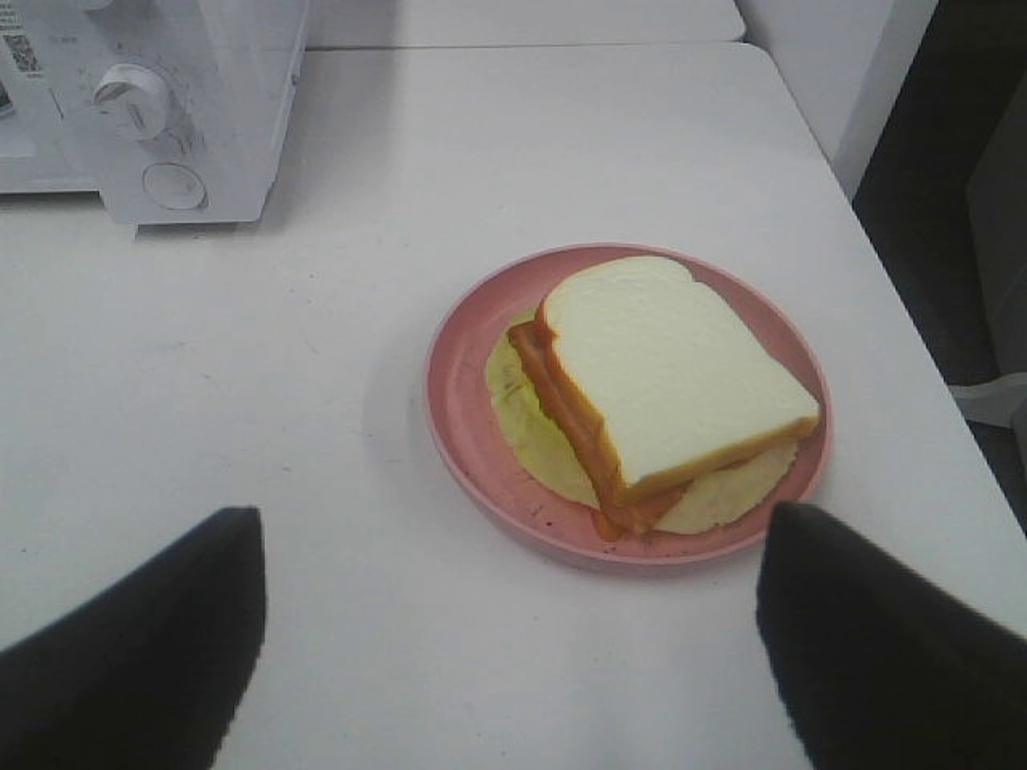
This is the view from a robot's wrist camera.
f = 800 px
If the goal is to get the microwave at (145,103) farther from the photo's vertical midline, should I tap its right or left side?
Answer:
right
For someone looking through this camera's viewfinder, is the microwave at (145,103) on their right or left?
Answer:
left
